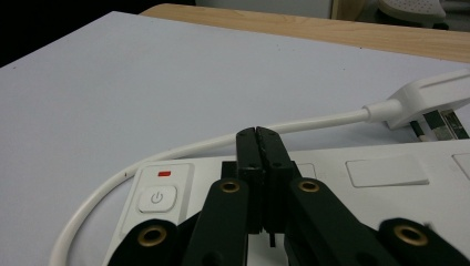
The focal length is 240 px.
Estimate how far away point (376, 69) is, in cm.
19.0
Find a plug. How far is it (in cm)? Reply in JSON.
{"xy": [438, 92], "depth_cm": 12.0}
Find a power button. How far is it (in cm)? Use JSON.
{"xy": [157, 200], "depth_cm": 11.2}
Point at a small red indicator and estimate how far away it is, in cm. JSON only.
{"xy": [163, 174], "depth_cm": 12.1}
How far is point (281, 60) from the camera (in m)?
0.22
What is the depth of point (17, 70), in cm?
31.4
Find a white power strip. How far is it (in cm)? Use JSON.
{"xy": [400, 180], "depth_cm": 10.0}
